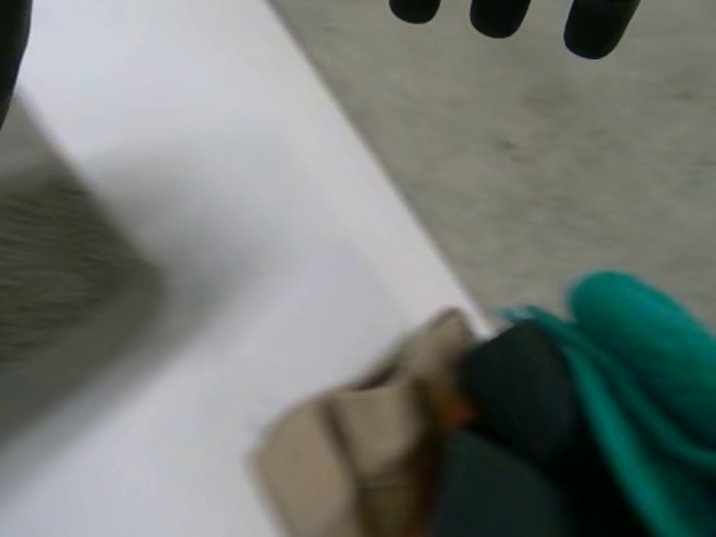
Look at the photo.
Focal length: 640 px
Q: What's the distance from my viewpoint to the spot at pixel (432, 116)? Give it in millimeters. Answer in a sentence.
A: The spot at pixel (432, 116) lies at roughly 589 mm from the camera.
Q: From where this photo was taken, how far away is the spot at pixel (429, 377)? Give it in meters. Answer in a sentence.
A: The camera is separated from the spot at pixel (429, 377) by 0.291 m.
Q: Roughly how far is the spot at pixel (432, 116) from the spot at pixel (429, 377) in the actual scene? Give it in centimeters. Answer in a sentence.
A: From the spot at pixel (432, 116) to the spot at pixel (429, 377) it is 35.5 cm.
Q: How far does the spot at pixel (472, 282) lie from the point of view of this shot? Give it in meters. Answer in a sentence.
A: The distance between the lens and the spot at pixel (472, 282) is 0.638 m.
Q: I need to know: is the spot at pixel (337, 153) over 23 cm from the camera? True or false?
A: true
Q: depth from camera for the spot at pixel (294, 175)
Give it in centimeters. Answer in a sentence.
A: From where the picture was taken, the spot at pixel (294, 175) is about 42.5 cm away.
